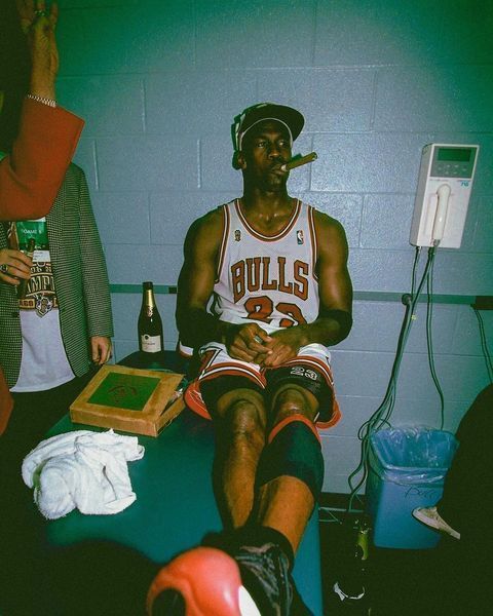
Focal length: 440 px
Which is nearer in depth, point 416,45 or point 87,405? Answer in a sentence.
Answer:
Point 87,405 is nearer.
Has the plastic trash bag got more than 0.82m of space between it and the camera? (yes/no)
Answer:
Yes
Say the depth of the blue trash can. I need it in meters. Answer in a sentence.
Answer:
Its depth is about 1.30m.
